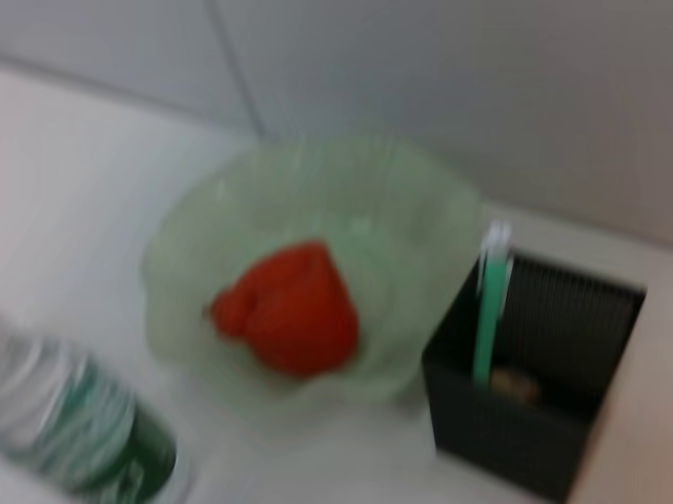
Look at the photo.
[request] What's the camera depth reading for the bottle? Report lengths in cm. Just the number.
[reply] 27.4
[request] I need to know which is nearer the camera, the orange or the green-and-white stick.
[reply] green-and-white stick
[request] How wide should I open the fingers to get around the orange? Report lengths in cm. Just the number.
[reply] 6.8
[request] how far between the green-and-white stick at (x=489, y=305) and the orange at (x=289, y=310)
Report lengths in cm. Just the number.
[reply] 11.2
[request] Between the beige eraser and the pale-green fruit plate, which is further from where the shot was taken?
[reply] pale-green fruit plate
